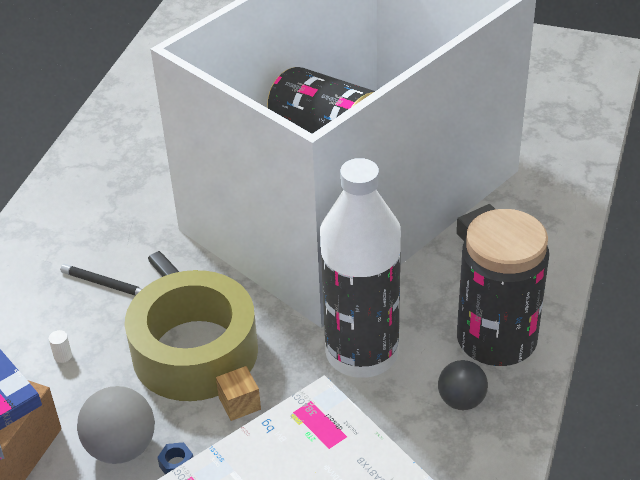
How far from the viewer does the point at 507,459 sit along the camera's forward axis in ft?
3.262

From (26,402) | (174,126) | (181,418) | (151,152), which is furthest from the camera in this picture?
(151,152)

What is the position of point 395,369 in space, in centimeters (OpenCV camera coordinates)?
(6.7, 11.6, 106.9)

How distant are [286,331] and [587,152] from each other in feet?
1.320

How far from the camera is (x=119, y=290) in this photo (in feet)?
3.765

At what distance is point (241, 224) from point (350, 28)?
10.69 inches

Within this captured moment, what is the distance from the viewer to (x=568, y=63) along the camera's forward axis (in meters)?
1.397

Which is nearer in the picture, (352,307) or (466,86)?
(352,307)

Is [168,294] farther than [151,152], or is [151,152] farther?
[151,152]

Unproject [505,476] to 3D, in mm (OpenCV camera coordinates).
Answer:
(152, 194, 982)

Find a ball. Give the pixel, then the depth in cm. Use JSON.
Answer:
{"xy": [462, 385], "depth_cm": 100.5}

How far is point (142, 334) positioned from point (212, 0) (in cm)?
61.5

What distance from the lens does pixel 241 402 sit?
3.356 feet

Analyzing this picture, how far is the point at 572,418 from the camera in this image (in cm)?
203.0

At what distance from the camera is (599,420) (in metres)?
2.025

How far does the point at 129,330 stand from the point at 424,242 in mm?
310

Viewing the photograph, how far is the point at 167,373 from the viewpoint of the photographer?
1028mm

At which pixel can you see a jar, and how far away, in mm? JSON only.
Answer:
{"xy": [502, 287], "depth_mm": 992}

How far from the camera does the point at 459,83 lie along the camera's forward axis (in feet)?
3.558
